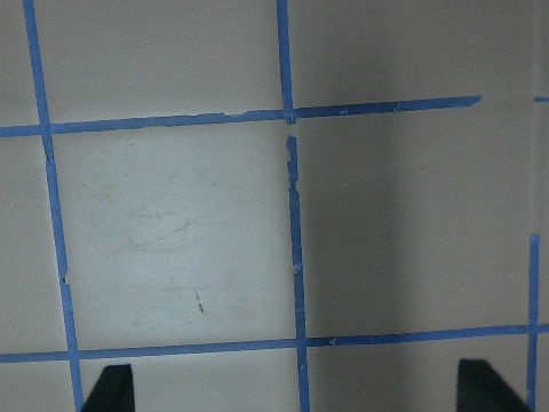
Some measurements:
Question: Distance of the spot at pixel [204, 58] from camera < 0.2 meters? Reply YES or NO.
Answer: NO

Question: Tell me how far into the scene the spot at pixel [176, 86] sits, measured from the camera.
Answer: Estimated at 0.508 meters.

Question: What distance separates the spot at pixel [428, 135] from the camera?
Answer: 0.525 meters.

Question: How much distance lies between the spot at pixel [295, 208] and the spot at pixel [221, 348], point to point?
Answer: Close to 0.170 meters.

